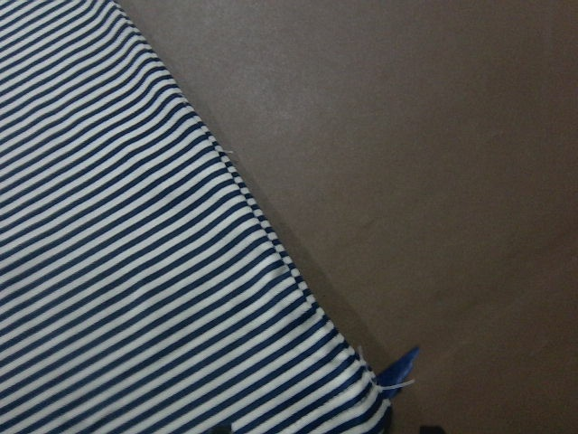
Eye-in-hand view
Could you work out the distance between the spot at <223, 381> and the spot at <368, 37>? Report lengths in inches. Number only.
7.0
In this picture, how far from the camera is the spot at <223, 381>? Report lengths in inches. Number only.
7.0
How far does the camera sit from the spot at <368, 37>? Report lengths in inches. Number only.
8.4
Which is closer to where the photo was taken from, the spot at <140, 356> or the spot at <200, 109>?
spot at <140, 356>
What's the camera depth reading for the spot at <358, 74>? Report lengths in inches. Number only.
8.2
i need the depth for the spot at <360, 309>
Report lengths in inches. Number only.
7.2
Find the distance between the spot at <245, 298> and the camera. Report lengths in inches. Number only.
7.3
